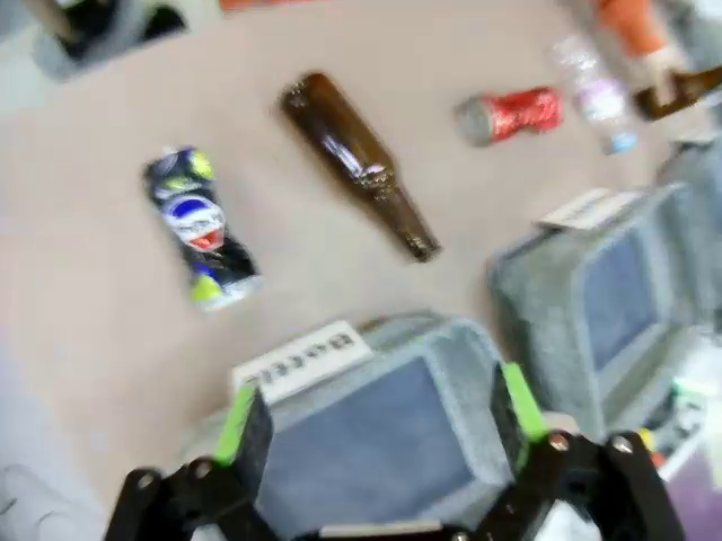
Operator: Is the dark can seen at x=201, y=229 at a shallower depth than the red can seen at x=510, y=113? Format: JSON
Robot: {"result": true}
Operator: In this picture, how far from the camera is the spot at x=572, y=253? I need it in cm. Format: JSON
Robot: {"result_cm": 33.4}
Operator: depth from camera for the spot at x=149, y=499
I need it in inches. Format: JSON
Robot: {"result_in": 3.1}
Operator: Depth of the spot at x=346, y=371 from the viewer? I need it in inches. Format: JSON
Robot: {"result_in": 11.4}
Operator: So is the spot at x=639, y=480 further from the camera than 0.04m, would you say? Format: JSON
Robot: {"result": true}
